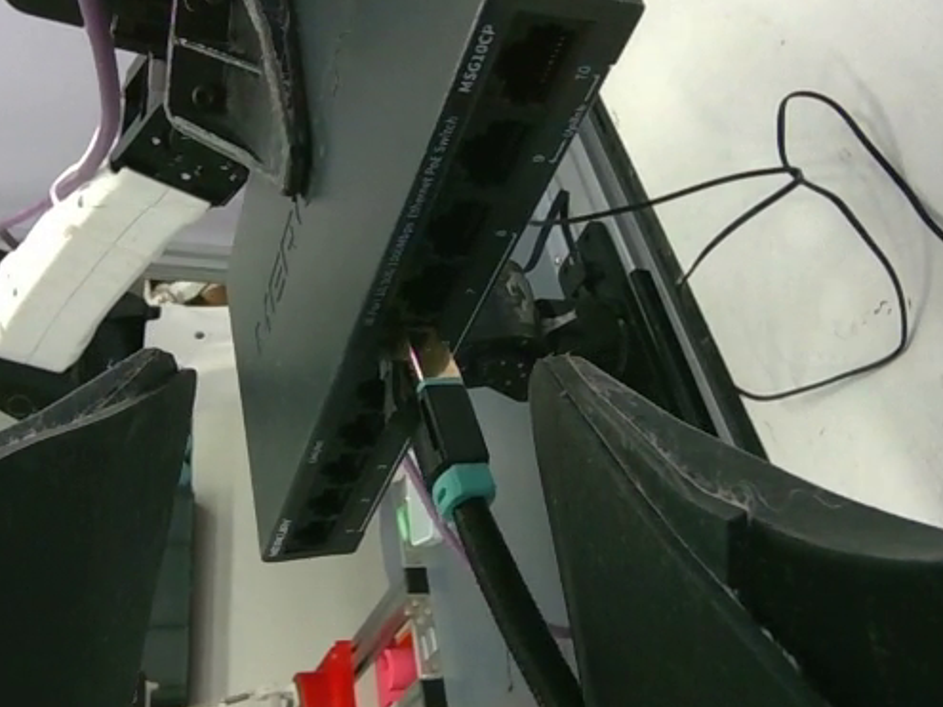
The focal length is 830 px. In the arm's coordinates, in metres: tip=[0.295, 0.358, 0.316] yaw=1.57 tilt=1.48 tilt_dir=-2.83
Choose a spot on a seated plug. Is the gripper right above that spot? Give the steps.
Seated plug: at (454, 439)
Going straight down, the gripper lands at: (407, 362)
Error right in the image ≈ 0.010 m
Error up in the image ≈ -0.015 m
Image right, in the arm's axes = (cos(yaw), sin(yaw)) = (cos(1.57), sin(1.57)) = (0.001, 1.000)
Image up, in the arm's axes = (-sin(yaw), cos(yaw)) = (-1.000, 0.001)
Move = error right · image right + error up · image up = 0.010 · (0.001, 1.000) + (-0.015) · (-1.000, 0.001) = (0.015, 0.010) m
Target = tip + move = (0.295, 0.358) + (0.015, 0.010) = (0.310, 0.368) m
Distance to move = √(0.015² + 0.010²) = 0.018 m
Lined up (within 0.02 m)? 0.018 < 0.02, so yes
